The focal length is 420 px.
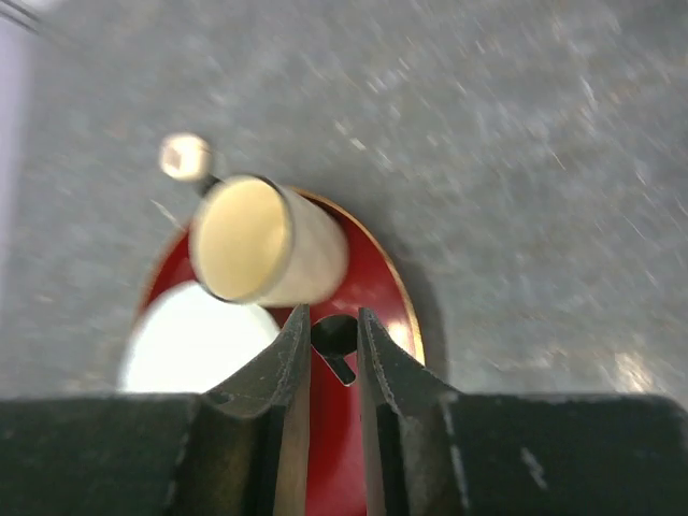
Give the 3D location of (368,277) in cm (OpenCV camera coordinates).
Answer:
(2.0, 1.5, 32.6)

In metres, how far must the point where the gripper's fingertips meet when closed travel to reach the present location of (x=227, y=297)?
0.152

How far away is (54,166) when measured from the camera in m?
0.595

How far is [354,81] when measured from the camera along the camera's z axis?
14.34 inches

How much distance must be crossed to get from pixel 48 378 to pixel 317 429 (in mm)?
405

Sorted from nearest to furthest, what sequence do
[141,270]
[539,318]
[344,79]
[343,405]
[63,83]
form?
[539,318], [343,405], [344,79], [141,270], [63,83]

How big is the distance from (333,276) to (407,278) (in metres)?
0.056

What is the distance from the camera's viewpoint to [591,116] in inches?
10.64

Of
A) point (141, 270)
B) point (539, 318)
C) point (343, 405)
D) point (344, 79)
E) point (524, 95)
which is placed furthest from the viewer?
point (141, 270)

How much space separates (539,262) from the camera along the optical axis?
0.899 ft

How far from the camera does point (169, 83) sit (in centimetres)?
49.0

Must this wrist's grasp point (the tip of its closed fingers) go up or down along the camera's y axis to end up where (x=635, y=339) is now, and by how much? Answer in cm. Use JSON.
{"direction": "down", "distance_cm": 2.6}

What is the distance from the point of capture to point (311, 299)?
324 mm

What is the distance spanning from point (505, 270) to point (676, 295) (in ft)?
0.307

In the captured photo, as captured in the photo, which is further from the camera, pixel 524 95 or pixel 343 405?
pixel 343 405

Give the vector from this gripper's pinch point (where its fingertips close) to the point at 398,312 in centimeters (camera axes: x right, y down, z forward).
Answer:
(4.3, 1.8, 16.1)

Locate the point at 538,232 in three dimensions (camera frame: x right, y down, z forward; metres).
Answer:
(0.130, -0.017, 0.277)

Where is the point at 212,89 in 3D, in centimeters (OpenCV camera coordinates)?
(-14.0, -18.3, 45.2)

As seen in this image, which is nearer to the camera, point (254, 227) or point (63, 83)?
point (254, 227)

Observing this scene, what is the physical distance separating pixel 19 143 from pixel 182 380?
0.539 metres

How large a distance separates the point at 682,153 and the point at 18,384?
746 mm

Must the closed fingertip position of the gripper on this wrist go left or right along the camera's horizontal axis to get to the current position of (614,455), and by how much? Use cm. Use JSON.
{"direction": "right", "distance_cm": 2.2}

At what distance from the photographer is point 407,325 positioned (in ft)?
0.990

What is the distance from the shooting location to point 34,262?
1.914ft

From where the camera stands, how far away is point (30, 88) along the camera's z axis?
0.666 metres

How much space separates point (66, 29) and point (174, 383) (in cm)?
58.9

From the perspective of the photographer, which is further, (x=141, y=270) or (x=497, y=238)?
(x=141, y=270)
